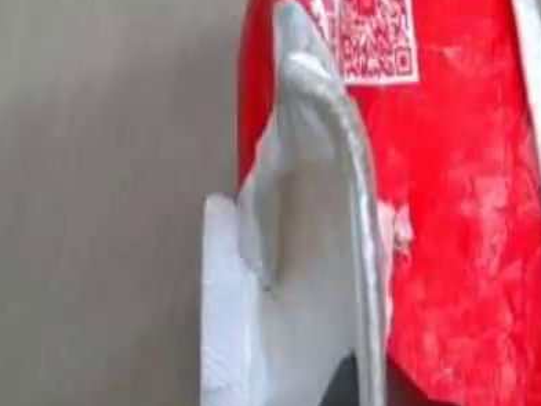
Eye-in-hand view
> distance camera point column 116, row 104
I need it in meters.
0.185 meters
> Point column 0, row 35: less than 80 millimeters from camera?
No
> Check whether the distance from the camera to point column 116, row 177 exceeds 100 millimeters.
Yes
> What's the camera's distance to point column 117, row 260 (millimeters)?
173 millimeters
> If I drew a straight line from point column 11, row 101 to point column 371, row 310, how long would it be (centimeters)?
11.3 centimeters
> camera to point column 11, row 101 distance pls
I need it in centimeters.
17.8 centimeters
